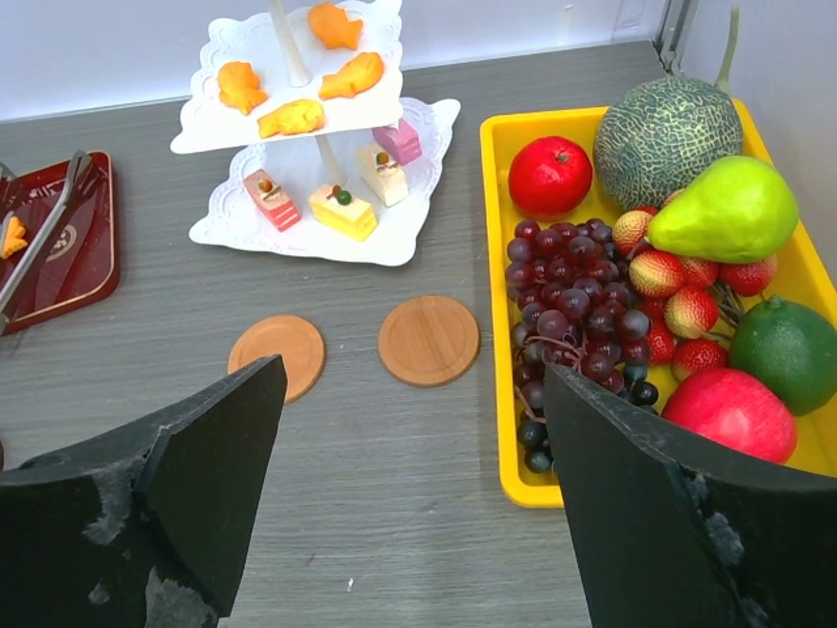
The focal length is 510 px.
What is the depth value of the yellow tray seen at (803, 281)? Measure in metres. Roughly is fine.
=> 0.38
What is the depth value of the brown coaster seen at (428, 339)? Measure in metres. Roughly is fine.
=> 0.45
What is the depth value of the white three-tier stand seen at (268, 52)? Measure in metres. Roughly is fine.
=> 0.48
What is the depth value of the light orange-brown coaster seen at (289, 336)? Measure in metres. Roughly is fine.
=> 0.47
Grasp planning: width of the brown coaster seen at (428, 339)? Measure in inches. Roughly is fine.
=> 3
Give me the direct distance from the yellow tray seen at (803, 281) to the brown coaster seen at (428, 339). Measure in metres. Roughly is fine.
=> 0.29
